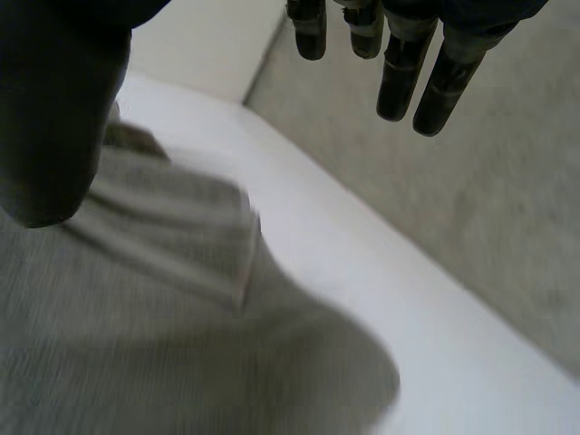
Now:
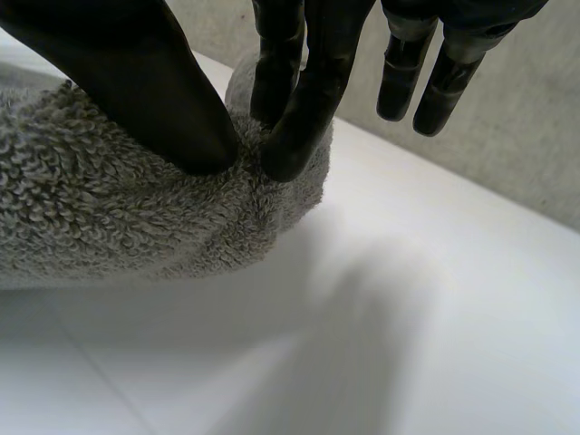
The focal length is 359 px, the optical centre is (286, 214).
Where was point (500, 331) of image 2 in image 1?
out of view
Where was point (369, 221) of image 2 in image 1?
out of view
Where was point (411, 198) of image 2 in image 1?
[536, 418]
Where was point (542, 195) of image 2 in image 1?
out of view
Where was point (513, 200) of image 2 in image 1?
out of view
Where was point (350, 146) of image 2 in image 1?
[457, 314]
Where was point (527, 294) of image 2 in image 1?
out of view
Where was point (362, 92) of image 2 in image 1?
[469, 249]
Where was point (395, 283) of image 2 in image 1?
out of view
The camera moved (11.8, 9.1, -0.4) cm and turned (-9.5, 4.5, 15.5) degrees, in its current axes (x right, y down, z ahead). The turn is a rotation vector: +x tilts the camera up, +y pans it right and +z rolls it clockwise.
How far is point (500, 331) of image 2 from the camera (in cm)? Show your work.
In image 1: out of view, so can't triangulate
Estimated depth ≈ 24.3 cm
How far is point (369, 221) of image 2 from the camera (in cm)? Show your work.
In image 1: out of view, so can't triangulate
Estimated depth ≈ 32.4 cm
